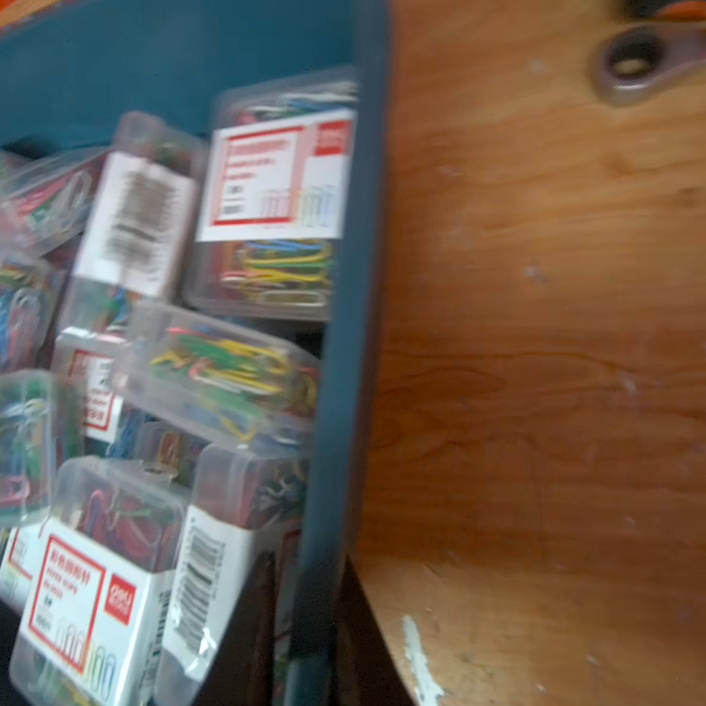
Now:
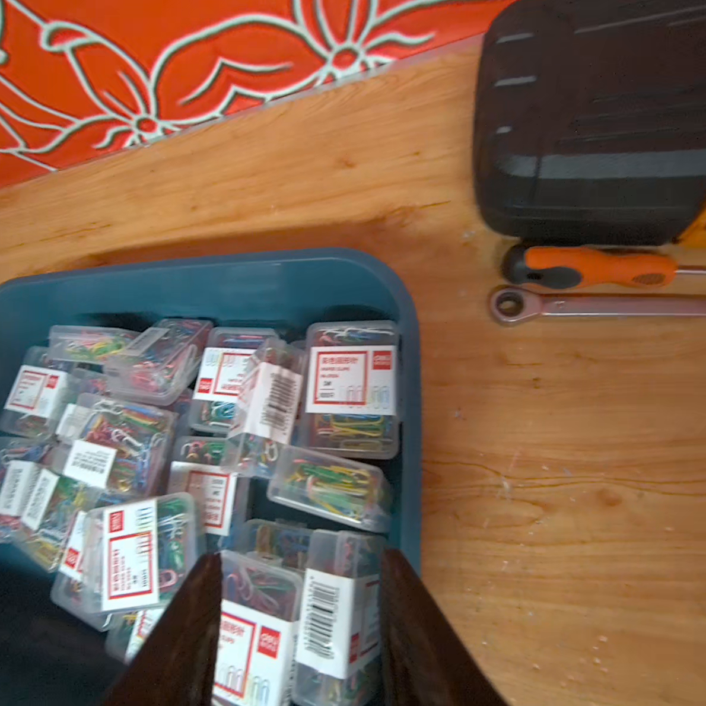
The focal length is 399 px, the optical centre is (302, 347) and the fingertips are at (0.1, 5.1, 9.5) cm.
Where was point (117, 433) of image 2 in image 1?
out of view
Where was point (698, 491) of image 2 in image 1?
out of view
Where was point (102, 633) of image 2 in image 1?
out of view
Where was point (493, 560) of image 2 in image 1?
[606, 518]
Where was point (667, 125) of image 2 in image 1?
out of view
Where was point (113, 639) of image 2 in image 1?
out of view
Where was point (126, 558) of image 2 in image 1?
out of view
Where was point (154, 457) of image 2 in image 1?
[18, 325]
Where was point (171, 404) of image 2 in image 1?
[51, 254]
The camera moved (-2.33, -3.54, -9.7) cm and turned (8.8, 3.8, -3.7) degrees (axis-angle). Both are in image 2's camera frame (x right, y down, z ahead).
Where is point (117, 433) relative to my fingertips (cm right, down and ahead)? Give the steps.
Match in image 1: out of view, so can't triangulate
Depth ≈ 25.8 cm
Right of the camera ≈ -11.9 cm
Down from the camera ≈ 5.2 cm
Offset = (right, down, depth) - fingertips = (-11.9, 5.2, 25.8) - (0.1, 5.1, 9.5) = (-12.0, 0.1, 16.3) cm
Between the fingers? no
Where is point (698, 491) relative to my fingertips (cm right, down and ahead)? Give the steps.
Match in image 1: out of view, so can't triangulate
Depth ≈ 19.3 cm
Right of the camera ≈ 19.3 cm
Down from the camera ≈ 6.5 cm
Offset = (right, down, depth) - fingertips = (19.3, 6.5, 19.3) - (0.1, 5.1, 9.5) = (19.2, 1.4, 9.8) cm
Between the fingers? no
